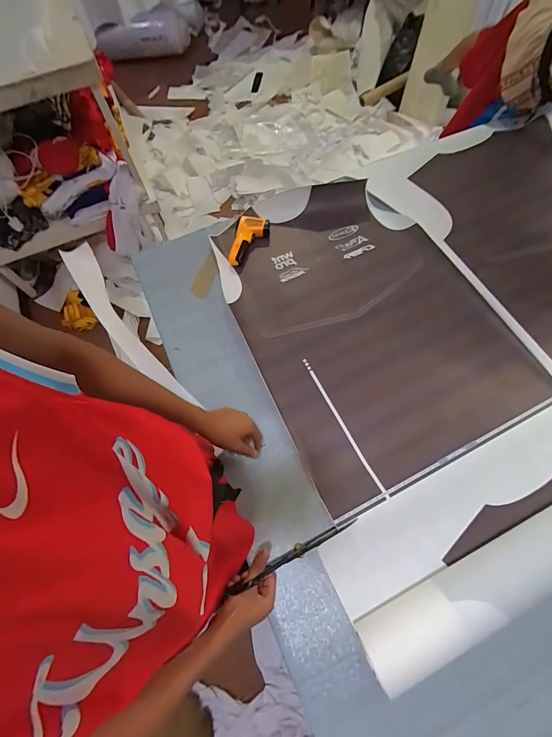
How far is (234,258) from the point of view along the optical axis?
836mm

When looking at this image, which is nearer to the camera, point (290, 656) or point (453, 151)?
point (290, 656)

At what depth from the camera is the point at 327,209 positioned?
2.942 feet

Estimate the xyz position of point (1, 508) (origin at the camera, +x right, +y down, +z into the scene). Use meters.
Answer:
(-0.148, 0.076, 0.180)

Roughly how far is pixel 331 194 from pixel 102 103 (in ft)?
3.127

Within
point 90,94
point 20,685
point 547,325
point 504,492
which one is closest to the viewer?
point 20,685

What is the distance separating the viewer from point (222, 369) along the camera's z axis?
2.412 ft

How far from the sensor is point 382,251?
85.6 centimetres

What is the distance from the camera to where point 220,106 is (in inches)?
90.64

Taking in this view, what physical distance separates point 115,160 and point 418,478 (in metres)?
1.624

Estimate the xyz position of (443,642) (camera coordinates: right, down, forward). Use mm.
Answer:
(248, 406, 494)

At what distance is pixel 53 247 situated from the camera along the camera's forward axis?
4.837 ft

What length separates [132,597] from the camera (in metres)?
0.239

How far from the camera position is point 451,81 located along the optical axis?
165.3 cm

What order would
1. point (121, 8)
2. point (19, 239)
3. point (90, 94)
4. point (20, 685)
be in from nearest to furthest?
point (20, 685) → point (90, 94) → point (19, 239) → point (121, 8)

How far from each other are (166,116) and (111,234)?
1.280m

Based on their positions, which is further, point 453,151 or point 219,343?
point 453,151

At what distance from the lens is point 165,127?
2.092 metres

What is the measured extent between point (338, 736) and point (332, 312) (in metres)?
0.750

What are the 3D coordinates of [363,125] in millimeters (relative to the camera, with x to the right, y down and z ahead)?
(552, -1531, 2104)

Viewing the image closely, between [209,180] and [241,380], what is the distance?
1.589m

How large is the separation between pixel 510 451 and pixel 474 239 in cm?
54.3
